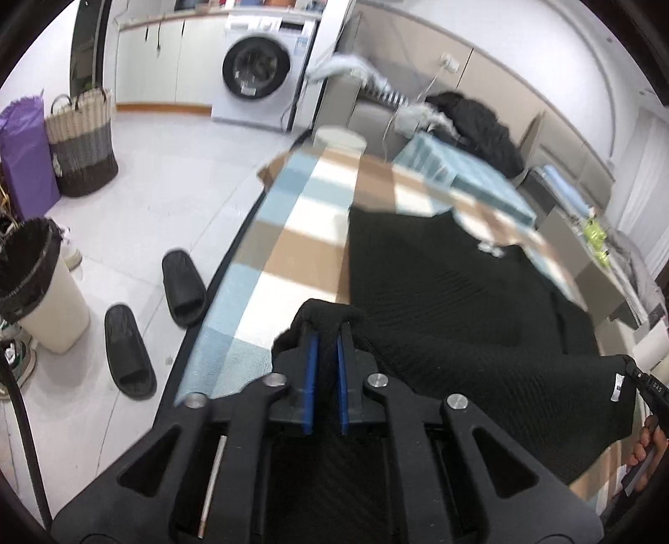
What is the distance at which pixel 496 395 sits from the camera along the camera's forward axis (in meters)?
0.166

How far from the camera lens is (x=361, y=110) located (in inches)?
56.03

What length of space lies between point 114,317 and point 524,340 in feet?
3.091

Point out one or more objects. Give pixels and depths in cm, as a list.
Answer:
- black knit garment (460, 301): 25.3 cm
- checked table cover (293, 234): 28.5 cm

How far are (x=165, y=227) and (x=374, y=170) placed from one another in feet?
2.875

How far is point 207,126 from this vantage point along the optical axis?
1.652 m

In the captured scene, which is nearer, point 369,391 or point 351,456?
point 369,391

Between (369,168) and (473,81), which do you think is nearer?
(369,168)

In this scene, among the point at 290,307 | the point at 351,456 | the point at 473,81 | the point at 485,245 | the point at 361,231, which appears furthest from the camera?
the point at 473,81

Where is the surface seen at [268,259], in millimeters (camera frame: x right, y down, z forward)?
(-56, -4, 247)

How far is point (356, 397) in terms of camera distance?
2.87 inches

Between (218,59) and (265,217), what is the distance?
2.121m

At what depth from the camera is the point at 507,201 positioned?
1.006 m

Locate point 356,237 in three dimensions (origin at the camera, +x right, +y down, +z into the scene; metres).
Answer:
(0.035, -0.029, 0.287)

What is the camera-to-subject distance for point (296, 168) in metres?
0.399

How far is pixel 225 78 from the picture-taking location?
146.4 cm

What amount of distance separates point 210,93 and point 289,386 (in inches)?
94.10

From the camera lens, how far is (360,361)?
0.306ft
